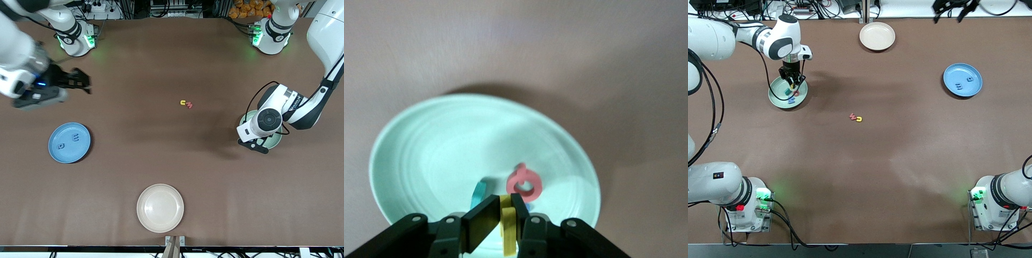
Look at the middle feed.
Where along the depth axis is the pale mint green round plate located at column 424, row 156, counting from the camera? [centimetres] Approx. 19.1 centimetres.
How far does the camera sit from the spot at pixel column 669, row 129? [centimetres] Approx. 16.2 centimetres.
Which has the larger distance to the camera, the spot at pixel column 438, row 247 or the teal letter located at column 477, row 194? The teal letter located at column 477, row 194.
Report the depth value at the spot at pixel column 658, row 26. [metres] Approx. 0.133 metres.
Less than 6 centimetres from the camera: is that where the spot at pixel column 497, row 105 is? No.
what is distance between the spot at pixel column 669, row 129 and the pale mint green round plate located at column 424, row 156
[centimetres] Approx. 20.8 centimetres.
